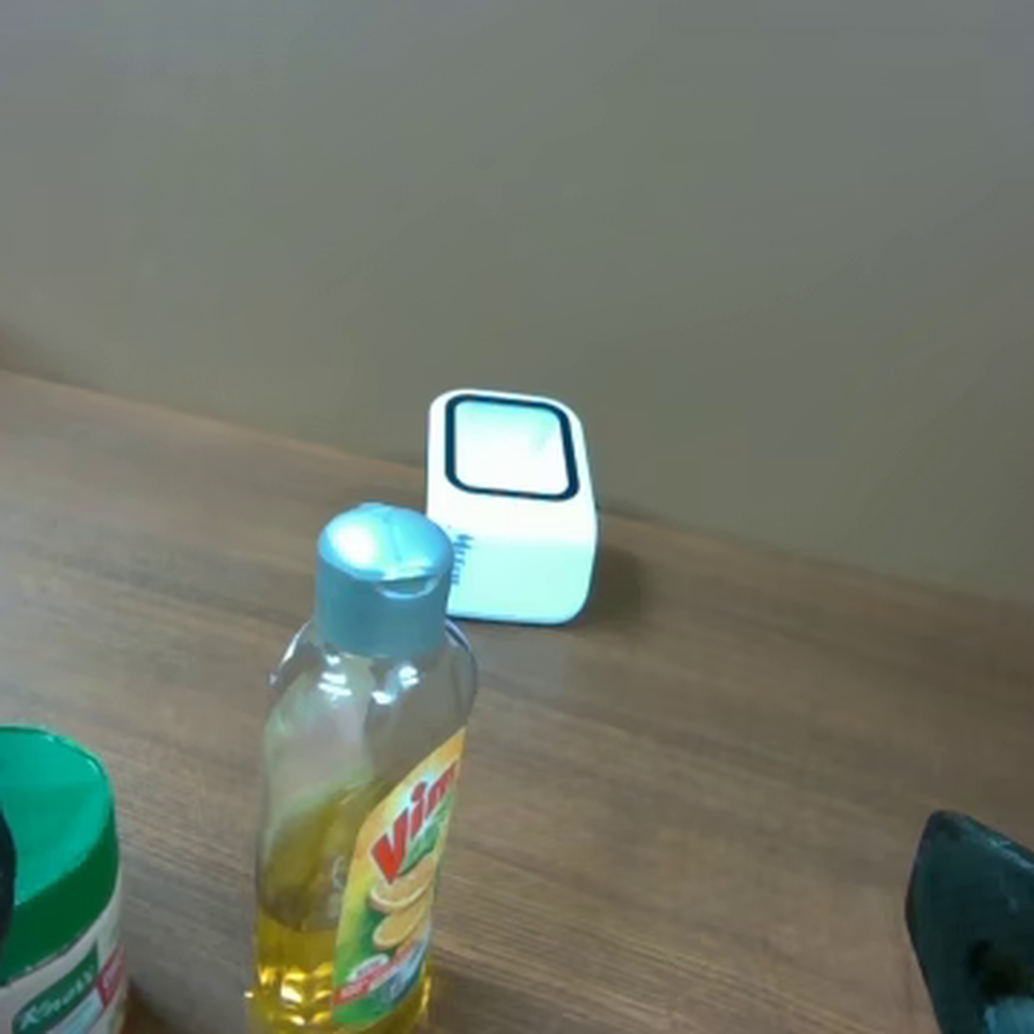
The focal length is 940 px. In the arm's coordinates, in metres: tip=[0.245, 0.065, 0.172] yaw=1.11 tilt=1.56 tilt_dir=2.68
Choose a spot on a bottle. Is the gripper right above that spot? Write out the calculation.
Bottle: at (377, 670)
Where the gripper would land: below the picture
Error right in the picture ≈ -0.012 m
Error up in the picture ≈ 0.103 m
Picture right, in the arm's axes = (cos(yaw), sin(yaw)) = (cos(1.11), sin(1.11)) = (0.445, 0.896)
Picture up, in the arm's axes = (-sin(yaw), cos(yaw)) = (-0.896, 0.445)
Move = error right * picture right + error up * picture up = -0.012 * (0.445, 0.896) + 0.103 * (-0.896, 0.445) = (-0.098, 0.035) m
Goal = tip + move = (0.245, 0.065) + (-0.098, 0.035) = (0.147, 0.100) m
Length of the move = sqrt((-0.098)^2 + 0.035^2) = 0.104 m
Lined up (within 0.02 m)? 0.104 >= 0.02, so no
